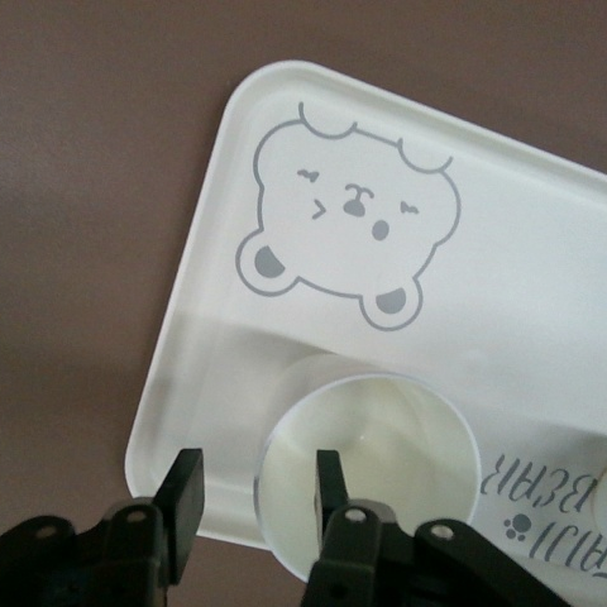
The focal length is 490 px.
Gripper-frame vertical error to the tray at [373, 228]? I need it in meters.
up: 0.094 m
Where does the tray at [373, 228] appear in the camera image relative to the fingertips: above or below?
above
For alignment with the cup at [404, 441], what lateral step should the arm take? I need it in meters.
right: 0.063 m
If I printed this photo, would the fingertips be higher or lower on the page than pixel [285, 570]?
higher
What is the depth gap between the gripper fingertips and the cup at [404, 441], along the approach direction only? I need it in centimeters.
5.9 cm
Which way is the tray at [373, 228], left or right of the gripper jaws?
right
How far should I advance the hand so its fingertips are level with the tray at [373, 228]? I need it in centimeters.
7.9 cm
